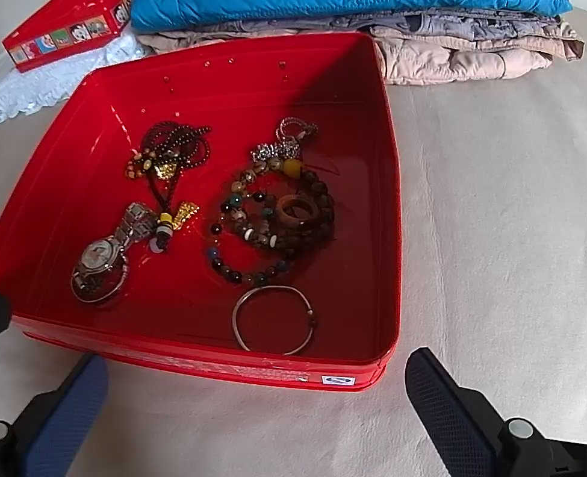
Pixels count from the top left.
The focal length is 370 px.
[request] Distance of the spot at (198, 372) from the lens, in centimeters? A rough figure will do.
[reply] 19 centimeters
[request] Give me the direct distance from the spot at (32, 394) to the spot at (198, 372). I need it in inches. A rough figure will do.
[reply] 5 inches
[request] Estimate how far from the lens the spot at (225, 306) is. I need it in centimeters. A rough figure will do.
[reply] 22 centimeters
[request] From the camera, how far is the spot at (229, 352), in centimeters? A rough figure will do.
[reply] 14 centimeters
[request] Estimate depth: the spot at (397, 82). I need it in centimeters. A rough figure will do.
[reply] 30 centimeters
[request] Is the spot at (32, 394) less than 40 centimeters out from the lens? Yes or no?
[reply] yes
